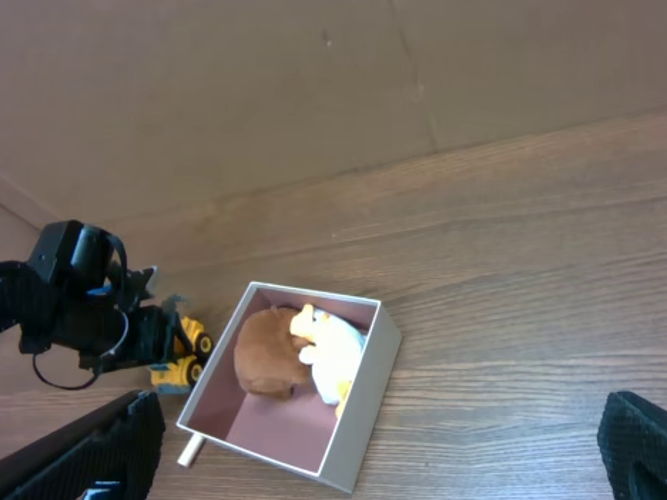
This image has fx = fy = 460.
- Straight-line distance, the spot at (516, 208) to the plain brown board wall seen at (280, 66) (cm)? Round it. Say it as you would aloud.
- thirty-nine centimetres
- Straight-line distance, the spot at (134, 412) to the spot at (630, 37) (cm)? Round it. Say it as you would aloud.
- seventy centimetres
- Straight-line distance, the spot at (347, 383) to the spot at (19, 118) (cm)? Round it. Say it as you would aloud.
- seventy-two centimetres
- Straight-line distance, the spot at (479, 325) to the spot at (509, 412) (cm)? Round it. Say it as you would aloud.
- eleven centimetres
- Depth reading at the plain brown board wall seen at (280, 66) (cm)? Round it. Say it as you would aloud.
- sixty-seven centimetres
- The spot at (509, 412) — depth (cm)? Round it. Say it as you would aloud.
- forty-eight centimetres
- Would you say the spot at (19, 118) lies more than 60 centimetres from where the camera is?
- yes
